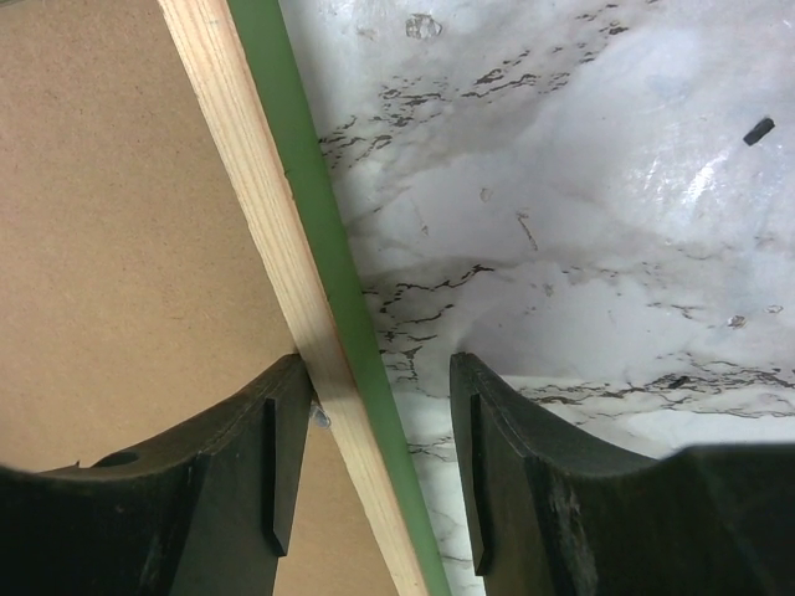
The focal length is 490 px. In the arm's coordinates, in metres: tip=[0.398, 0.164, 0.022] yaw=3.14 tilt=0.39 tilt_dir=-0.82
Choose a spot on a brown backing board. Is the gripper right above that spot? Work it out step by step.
Brown backing board: at (139, 307)
Where the gripper would land: (380, 365)
Gap right in the picture ~ -0.083 m
Gap up in the picture ~ 0.009 m
Picture right, in the arm's axes = (cos(yaw), sin(yaw)) = (cos(3.14), sin(3.14)) = (-1.000, 0.002)
Picture up, in the arm's axes = (-sin(yaw), cos(yaw)) = (-0.002, -1.000)
Move = gap right * picture right + gap up * picture up = -0.083 * (-1.000, 0.002) + 0.009 * (-0.002, -1.000) = (0.083, -0.009) m
Target = tip + move = (0.398, 0.164) + (0.083, -0.009) = (0.481, 0.155) m
Length of the move = sqrt(0.083**2 + (-0.009)**2) = 0.083 m
Lined up (within 0.02 m)? 0.083 >= 0.02, so no
